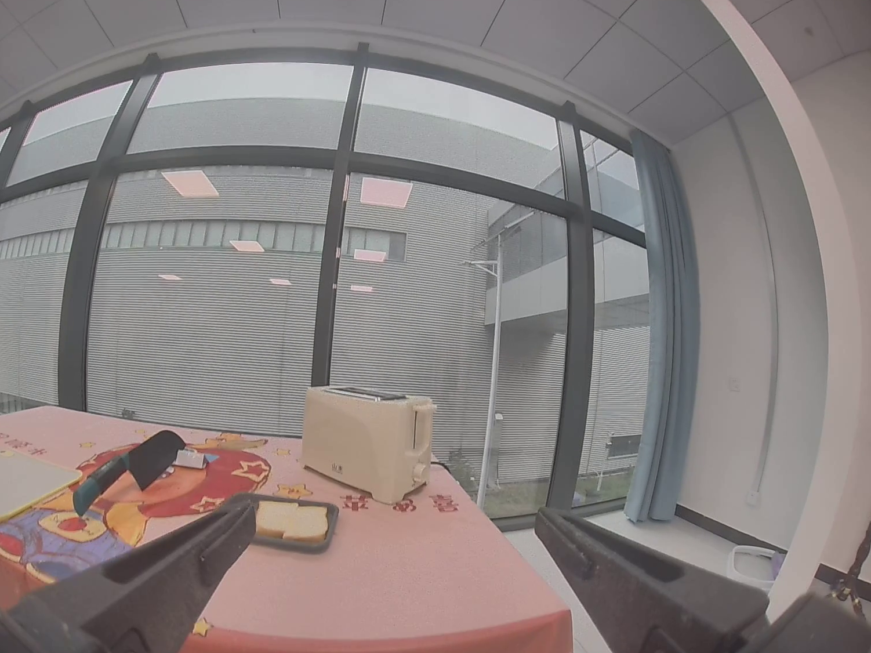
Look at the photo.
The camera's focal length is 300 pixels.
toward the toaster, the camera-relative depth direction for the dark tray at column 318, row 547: farther
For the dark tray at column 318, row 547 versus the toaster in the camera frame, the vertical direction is down.
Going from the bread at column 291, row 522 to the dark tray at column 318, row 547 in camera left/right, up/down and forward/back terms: 44 mm to the right, 10 mm down and 36 mm back.
